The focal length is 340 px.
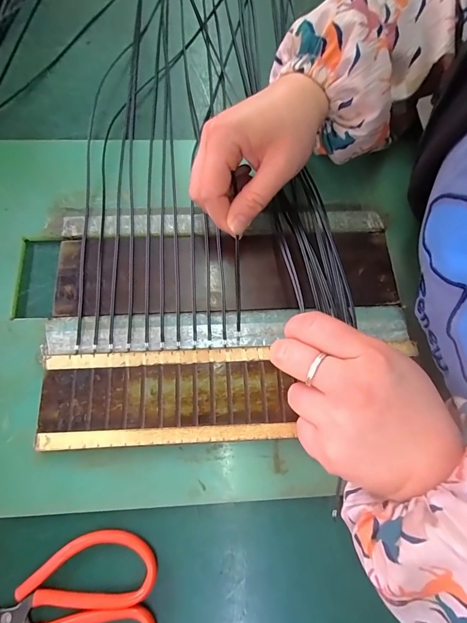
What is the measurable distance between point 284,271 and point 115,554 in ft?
0.760

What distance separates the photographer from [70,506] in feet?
0.718

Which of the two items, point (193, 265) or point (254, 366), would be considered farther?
point (193, 265)

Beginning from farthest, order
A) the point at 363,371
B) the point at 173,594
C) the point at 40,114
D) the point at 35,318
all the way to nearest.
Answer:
the point at 40,114 → the point at 35,318 → the point at 173,594 → the point at 363,371

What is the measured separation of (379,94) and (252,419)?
0.233 metres

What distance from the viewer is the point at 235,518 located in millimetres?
222

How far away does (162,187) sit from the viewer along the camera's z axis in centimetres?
29.8

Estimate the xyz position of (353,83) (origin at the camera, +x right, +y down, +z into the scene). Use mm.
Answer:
(78, -148, 223)

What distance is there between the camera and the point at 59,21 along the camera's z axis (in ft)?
1.186

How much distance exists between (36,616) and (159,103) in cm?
41.1

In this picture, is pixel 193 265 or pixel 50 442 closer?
pixel 50 442

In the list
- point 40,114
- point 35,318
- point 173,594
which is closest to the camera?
point 173,594

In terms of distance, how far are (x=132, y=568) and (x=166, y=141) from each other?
33.4 centimetres

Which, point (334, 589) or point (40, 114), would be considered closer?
point (334, 589)

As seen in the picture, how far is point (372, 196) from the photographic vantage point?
0.307 meters

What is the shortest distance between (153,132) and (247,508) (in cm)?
32.4

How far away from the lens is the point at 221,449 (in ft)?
0.766

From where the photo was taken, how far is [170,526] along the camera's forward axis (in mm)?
219

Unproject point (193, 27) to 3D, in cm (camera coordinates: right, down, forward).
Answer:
(-4.3, -30.9, 37.4)

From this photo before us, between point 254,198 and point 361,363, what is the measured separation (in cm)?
13.4

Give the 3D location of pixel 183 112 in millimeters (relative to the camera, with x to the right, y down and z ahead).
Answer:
(-49, -193, 334)

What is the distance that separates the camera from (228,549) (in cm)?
21.7

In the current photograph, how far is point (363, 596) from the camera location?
214 millimetres
